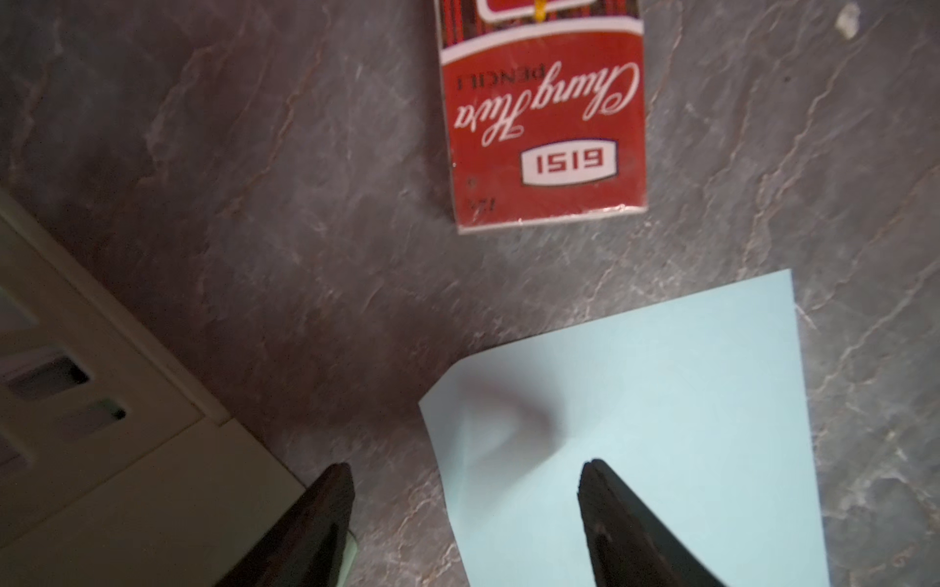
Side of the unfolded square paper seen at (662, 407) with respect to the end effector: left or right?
Right.

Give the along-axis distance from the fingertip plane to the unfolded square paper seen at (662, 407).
16 millimeters.

